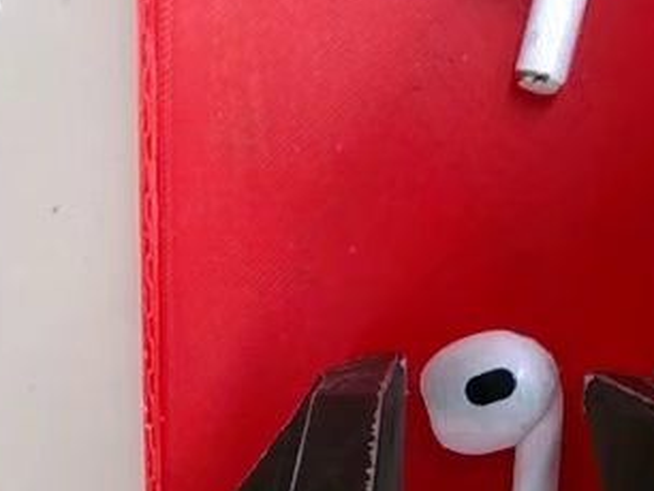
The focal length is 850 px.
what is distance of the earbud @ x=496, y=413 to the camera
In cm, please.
10 cm

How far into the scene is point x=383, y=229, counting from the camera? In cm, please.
11 cm

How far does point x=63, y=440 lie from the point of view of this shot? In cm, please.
11 cm

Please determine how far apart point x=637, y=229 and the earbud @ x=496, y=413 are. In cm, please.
3 cm

